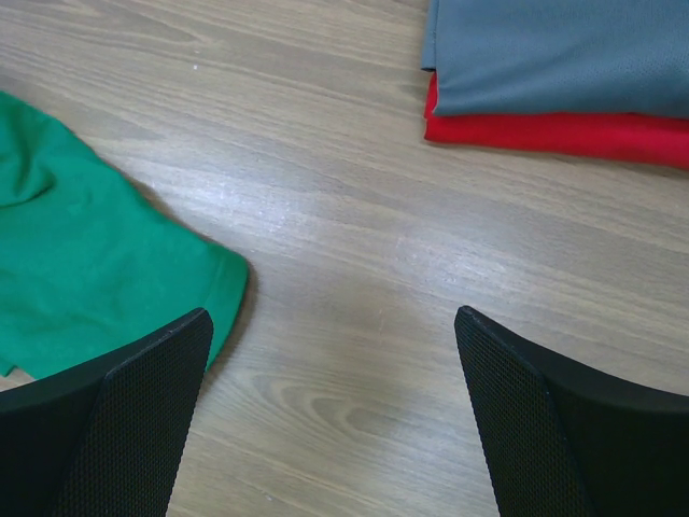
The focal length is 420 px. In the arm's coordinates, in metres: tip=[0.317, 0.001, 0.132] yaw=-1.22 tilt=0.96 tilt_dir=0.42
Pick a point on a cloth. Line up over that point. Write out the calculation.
Cloth: at (506, 56)
Going straight down, the gripper lands at: (357, 308)
Error right in the image ≈ 0.084 m
Error up in the image ≈ 0.130 m
Image right, in the arm's axes = (cos(yaw), sin(yaw)) = (cos(-1.22), sin(-1.22)) = (0.344, -0.939)
Image up, in the arm's axes = (-sin(yaw), cos(yaw)) = (0.939, 0.344)
Move = error right × image right + error up × image up = 0.084 × (0.344, -0.939) + 0.130 × (0.939, 0.344) = (0.151, -0.034) m
Target = tip + move = (0.317, 0.001) + (0.151, -0.034) = (0.468, -0.033) m
Length of the move = √(0.151² + (-0.034)²) = 0.155 m
Lined up already (within 0.02 m)? 0.155 ≥ 0.02, so no
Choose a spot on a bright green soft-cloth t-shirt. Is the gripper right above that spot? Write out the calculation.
Bright green soft-cloth t-shirt: at (99, 269)
Going straight down, the gripper lands at: (357, 308)
Error right in the image ≈ -0.169 m
Error up in the image ≈ 0.026 m
Image right, in the arm's axes = (cos(yaw), sin(yaw)) = (cos(-1.22), sin(-1.22)) = (0.344, -0.939)
Image up, in the arm's axes = (-sin(yaw), cos(yaw)) = (0.939, 0.344)
Move = error right × image right + error up × image up = -0.169 × (0.344, -0.939) + 0.026 × (0.939, 0.344) = (-0.034, 0.168) m
Target = tip + move = (0.317, 0.001) + (-0.034, 0.168) = (0.283, 0.169) m
Length of the move = √((-0.034)² + 0.168²) = 0.171 m
Lined up (within 0.02 m)? 0.171 ≥ 0.02, so no
